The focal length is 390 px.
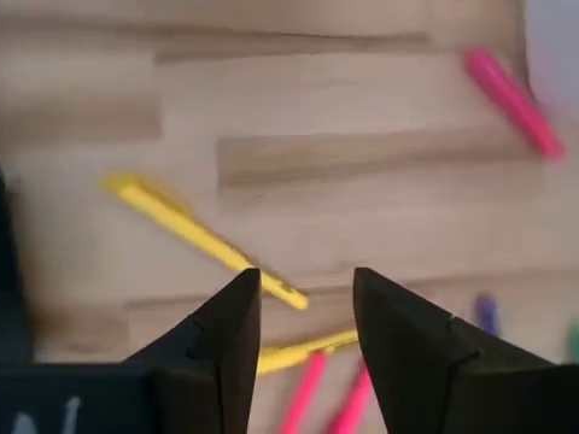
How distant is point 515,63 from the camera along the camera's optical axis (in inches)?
9.32

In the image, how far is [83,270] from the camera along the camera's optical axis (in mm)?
222

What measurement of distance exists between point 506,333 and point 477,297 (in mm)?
36

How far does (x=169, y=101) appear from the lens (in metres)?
0.213

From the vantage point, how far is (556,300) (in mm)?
270

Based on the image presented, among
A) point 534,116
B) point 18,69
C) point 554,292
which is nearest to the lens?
point 18,69

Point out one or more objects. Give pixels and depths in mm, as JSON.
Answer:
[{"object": "yellow marker", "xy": [202, 239], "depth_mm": 221}]

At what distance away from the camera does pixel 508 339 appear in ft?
0.885

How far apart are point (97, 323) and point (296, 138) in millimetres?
162

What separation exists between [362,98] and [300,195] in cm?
6.7

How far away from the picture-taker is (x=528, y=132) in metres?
0.241

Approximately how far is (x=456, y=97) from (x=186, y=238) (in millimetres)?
179

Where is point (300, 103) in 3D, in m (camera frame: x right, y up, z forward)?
(0.006, 0.065, 0.223)

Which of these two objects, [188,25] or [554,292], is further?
[554,292]

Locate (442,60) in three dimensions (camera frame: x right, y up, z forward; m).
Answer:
(0.089, 0.091, 0.230)

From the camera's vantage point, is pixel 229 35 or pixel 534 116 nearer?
pixel 229 35

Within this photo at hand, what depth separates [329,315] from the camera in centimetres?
24.8

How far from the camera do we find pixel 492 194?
0.818 feet
